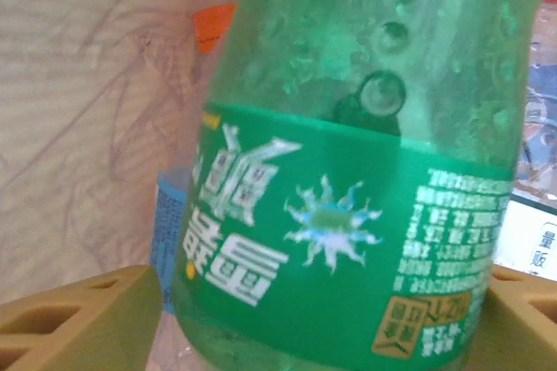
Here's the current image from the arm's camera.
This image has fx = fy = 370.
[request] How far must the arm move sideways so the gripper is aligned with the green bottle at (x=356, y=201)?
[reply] 0.3 inches to the right.
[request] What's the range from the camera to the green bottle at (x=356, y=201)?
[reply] 2.1 inches.
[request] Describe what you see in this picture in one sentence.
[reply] A translucent green bottle with a green label printed with Chinese characters fills much of the view between two tan gripper fingers, with other packaged items behind it.
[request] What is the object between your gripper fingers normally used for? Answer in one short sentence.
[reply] It is used to hold a drink.
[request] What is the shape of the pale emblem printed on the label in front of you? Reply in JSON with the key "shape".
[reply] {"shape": "starburst"}
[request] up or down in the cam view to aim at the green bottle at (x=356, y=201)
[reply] Up.
